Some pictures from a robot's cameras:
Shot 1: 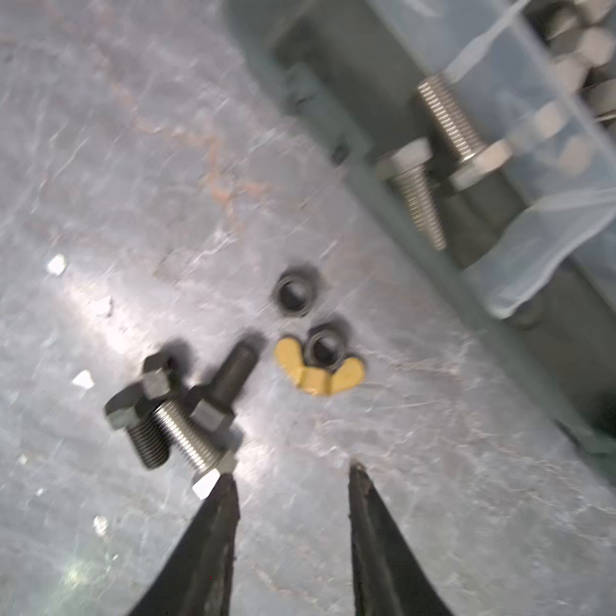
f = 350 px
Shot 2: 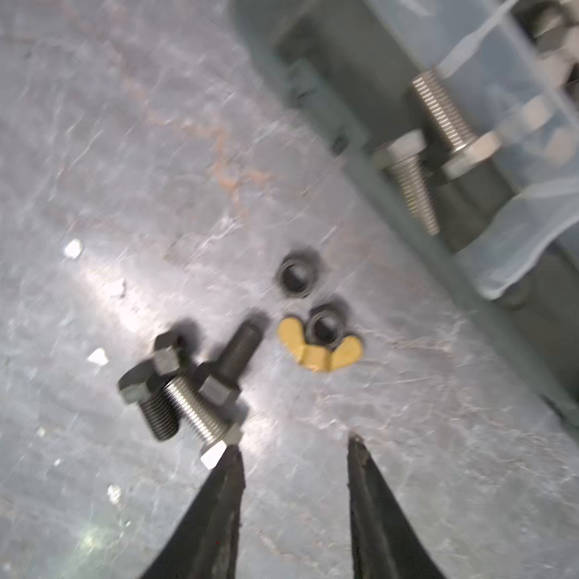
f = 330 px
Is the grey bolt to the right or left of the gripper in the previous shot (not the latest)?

left

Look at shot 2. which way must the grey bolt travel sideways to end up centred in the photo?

right

